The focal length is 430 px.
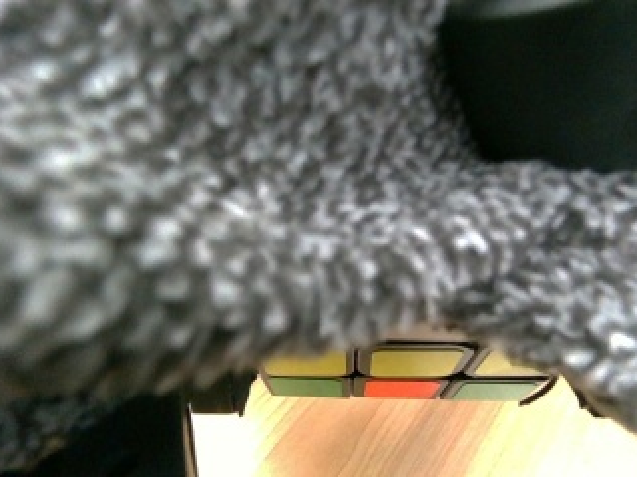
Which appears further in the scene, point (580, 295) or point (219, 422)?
point (219, 422)

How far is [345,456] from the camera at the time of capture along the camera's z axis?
0.148m

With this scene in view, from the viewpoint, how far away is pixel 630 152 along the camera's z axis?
3.8 cm

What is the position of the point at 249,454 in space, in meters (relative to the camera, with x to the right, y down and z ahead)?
(-0.023, 0.074, 0.150)

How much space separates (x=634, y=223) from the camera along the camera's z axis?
0.041 m

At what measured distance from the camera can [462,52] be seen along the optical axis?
36 mm

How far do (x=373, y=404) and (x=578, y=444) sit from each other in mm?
73

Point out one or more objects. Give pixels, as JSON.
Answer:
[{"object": "cube", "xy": [399, 370]}]

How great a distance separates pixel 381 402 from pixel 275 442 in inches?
1.57

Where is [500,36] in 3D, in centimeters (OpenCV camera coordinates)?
(1.5, -1.6, 3.4)

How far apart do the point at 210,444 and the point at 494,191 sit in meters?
0.143

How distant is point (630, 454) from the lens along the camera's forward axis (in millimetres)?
141

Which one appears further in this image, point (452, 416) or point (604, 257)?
point (452, 416)

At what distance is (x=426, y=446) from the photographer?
5.80 inches

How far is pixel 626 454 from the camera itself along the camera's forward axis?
141 mm

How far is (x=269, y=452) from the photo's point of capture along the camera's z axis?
150mm
